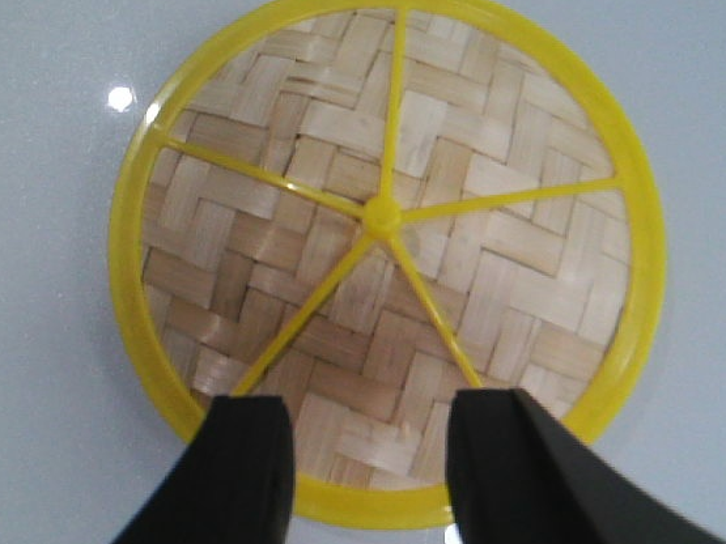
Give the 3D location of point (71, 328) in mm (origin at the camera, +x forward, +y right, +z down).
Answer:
(273, -123, 24)

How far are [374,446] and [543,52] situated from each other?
0.171 metres

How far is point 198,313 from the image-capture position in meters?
0.246

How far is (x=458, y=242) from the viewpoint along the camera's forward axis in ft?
0.776

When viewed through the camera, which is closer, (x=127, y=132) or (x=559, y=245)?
(x=559, y=245)

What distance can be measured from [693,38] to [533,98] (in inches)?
3.62

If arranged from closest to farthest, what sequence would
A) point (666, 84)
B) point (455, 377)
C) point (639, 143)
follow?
point (455, 377)
point (639, 143)
point (666, 84)

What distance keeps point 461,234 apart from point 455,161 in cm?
2.9

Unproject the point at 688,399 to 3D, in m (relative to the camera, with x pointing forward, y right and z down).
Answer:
(0.264, 0.132, 0.052)

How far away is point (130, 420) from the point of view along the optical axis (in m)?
0.267

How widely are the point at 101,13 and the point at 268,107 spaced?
107mm

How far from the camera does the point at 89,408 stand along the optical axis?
0.878ft

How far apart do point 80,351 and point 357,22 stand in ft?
0.587

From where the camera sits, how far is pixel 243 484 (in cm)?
8.6

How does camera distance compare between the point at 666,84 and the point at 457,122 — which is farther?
the point at 666,84

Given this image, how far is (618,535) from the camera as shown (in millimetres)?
72

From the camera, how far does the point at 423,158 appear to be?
9.52 inches

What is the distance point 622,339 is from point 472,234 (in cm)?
7.0

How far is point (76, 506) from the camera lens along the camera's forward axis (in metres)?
0.262

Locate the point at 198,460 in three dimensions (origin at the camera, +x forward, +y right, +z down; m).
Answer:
(0.091, -0.023, 0.027)

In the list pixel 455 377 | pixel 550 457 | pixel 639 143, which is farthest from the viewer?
pixel 639 143

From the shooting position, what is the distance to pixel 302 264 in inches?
9.35
